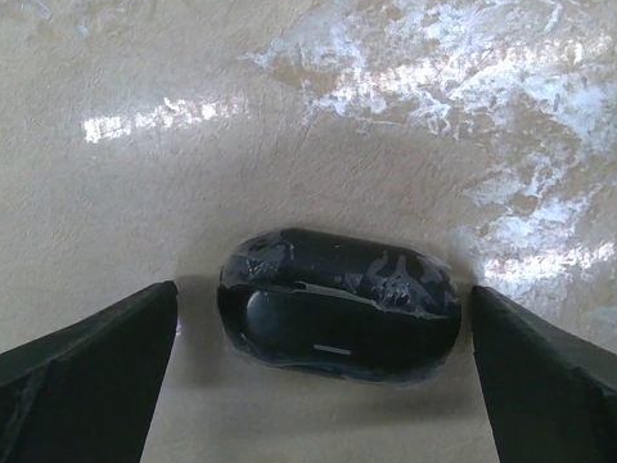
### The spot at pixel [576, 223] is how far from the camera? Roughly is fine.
14 centimetres.

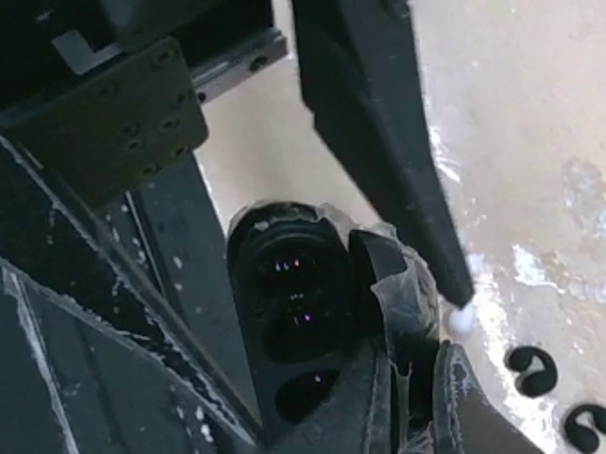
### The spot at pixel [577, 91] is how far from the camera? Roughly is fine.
37 centimetres.

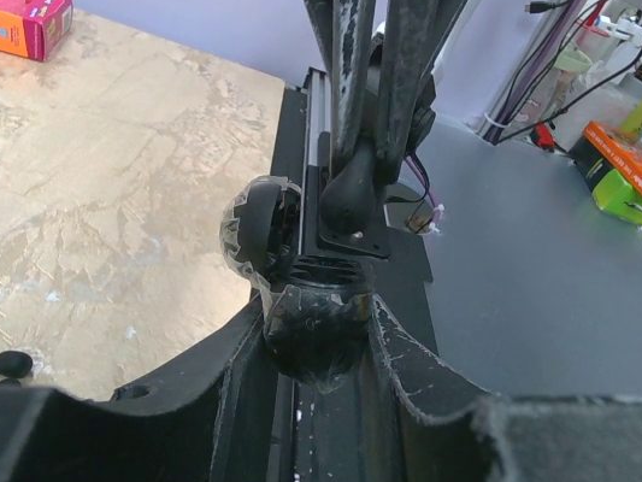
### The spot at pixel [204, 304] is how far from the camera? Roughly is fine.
34 centimetres.

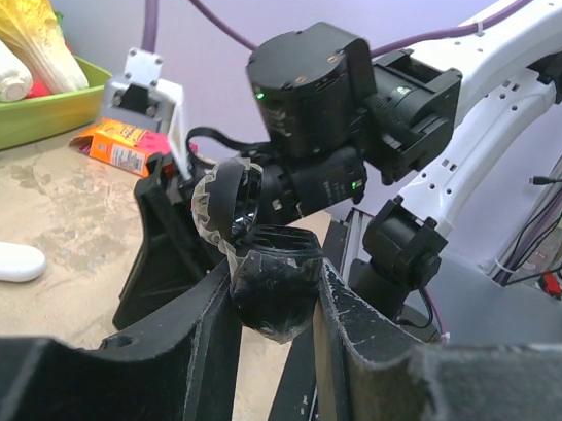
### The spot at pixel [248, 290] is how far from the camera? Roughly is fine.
10 centimetres.

